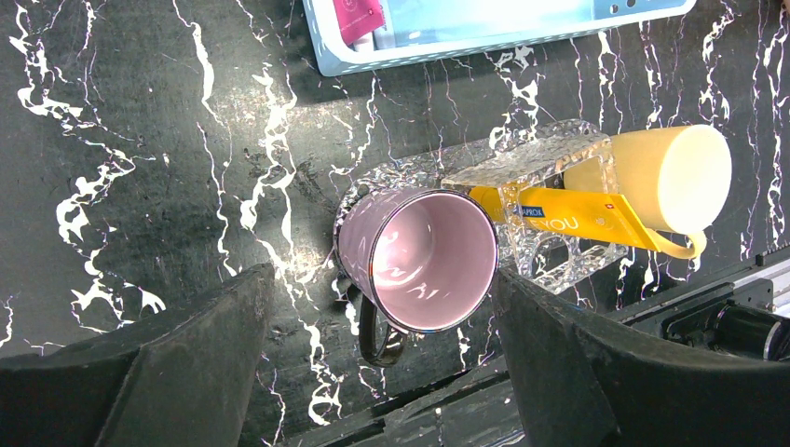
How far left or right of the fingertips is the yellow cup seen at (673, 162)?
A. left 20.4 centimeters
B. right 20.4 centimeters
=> B
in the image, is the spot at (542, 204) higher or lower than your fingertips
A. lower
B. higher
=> B
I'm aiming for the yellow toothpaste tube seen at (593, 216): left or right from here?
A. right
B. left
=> A
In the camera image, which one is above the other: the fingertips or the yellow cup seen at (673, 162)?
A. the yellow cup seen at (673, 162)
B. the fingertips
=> A
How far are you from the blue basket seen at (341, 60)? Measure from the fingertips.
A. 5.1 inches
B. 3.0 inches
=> A
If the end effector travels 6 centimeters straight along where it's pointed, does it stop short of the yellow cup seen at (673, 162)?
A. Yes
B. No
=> A
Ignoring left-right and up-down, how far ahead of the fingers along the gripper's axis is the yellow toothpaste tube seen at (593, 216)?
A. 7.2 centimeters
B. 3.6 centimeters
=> A
